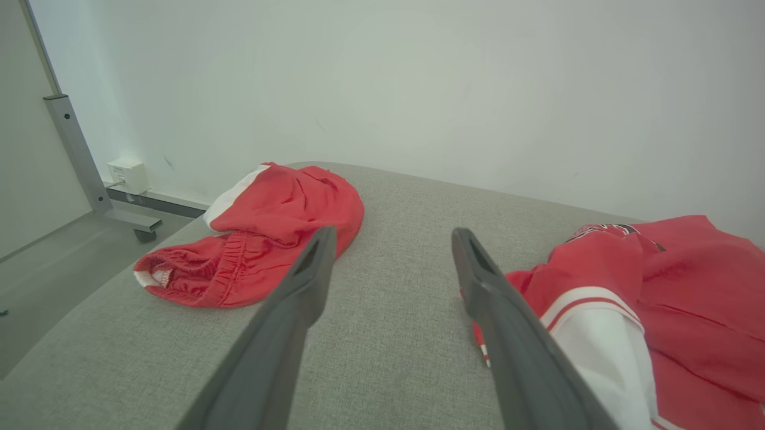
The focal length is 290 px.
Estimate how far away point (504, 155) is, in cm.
62.7
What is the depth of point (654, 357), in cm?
21.7
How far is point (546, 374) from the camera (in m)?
0.058
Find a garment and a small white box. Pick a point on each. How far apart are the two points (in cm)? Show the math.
Garment: at (219, 272), depth: about 23.7 cm
Small white box: at (126, 169), depth: about 79.7 cm
Difference across the image: about 63.3 cm
Depth difference = 79.7 - 23.7 = 56.0 cm
Straight-line distance = sqrt(difference across the image^2 + depth difference^2) = sqrt(63.3^2 + 56.0^2) = 84.5 cm
